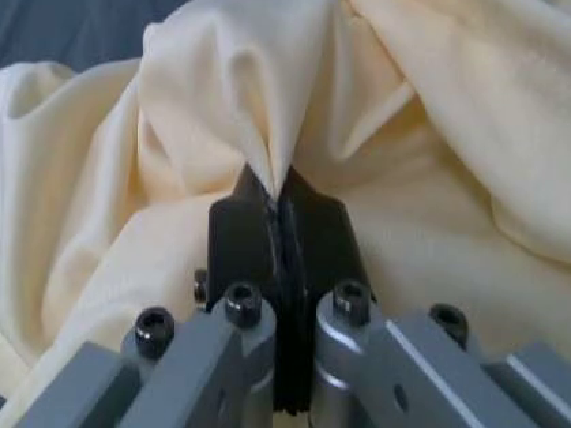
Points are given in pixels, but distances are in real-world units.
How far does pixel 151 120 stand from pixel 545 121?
12.6 cm

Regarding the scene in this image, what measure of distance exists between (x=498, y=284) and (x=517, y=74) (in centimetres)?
5.0

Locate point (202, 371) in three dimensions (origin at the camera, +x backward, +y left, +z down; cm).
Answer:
(-7.5, 1.4, 2.0)

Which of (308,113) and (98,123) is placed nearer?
(308,113)

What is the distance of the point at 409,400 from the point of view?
0.08 meters

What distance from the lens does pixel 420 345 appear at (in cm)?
8.2

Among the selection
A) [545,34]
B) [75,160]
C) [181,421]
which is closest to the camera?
[181,421]

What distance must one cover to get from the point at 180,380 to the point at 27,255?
0.12 meters

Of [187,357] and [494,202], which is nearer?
[187,357]

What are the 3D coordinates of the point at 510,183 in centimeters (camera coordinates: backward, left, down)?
(-14.9, -7.0, -0.7)

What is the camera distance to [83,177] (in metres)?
0.17

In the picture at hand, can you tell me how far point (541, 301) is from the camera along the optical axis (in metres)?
0.15

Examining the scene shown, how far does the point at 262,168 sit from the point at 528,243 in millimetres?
89

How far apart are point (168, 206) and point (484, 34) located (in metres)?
0.11

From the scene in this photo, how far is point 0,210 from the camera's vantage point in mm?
163

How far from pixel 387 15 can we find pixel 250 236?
0.08 m

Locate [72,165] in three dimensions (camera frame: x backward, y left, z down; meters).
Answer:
(-0.172, 0.087, -0.015)

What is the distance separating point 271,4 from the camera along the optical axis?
13.6 centimetres

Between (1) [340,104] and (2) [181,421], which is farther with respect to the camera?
(1) [340,104]

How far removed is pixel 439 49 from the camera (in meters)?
0.15

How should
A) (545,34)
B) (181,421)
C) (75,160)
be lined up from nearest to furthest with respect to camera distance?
(181,421), (545,34), (75,160)

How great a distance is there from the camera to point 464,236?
15.5 centimetres

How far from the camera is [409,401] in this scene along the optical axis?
81mm
